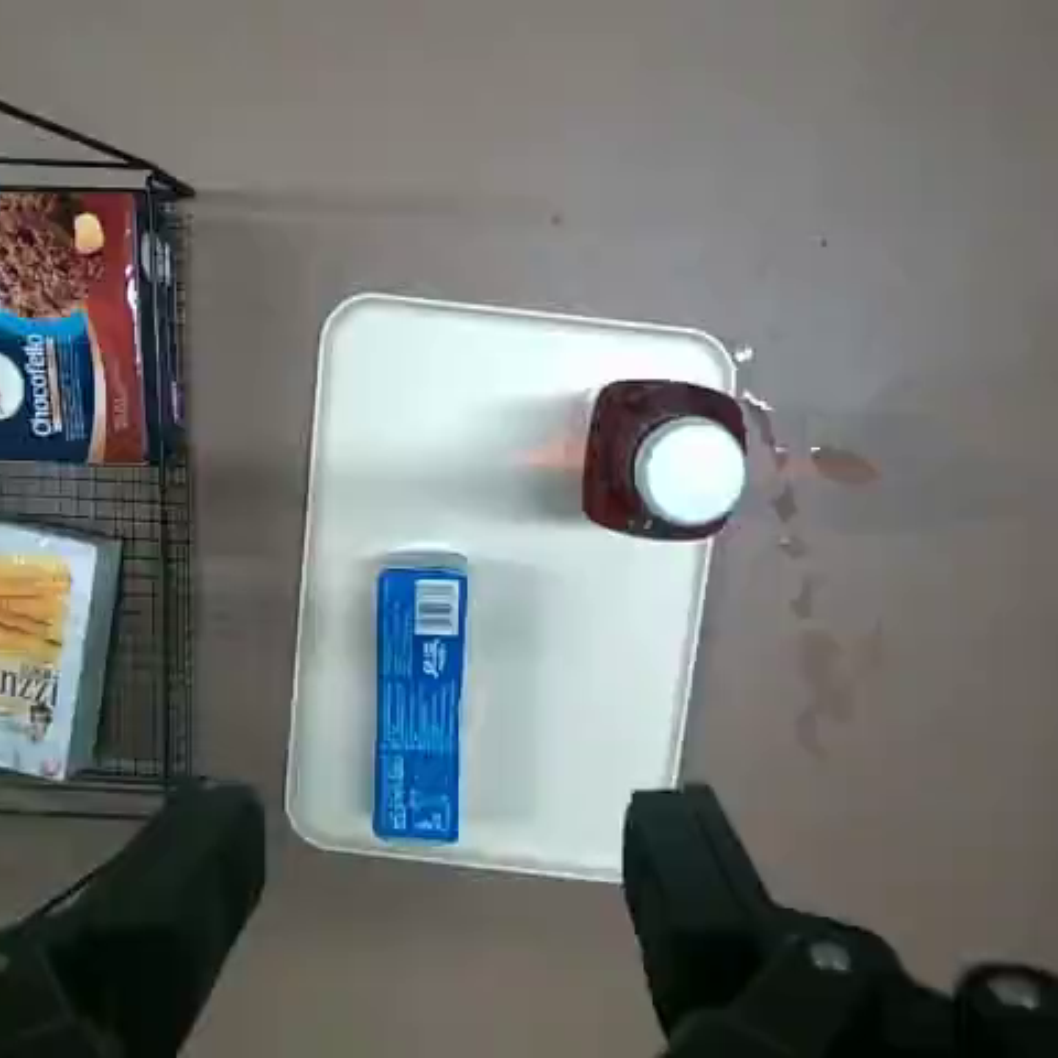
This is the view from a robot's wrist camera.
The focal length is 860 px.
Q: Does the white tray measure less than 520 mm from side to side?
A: yes
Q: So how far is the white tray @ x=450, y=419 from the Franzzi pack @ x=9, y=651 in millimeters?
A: ~316 mm
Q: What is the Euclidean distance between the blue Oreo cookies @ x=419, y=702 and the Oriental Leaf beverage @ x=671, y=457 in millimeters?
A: ~270 mm
